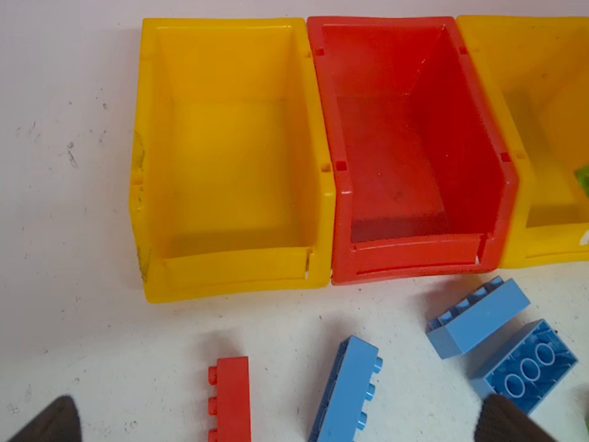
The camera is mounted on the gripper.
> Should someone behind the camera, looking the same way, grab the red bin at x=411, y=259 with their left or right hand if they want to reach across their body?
left
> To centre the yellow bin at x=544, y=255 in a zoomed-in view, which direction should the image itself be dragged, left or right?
left
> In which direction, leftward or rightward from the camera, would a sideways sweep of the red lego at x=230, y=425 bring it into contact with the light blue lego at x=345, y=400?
rightward
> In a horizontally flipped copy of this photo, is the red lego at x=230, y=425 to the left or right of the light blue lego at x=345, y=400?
right
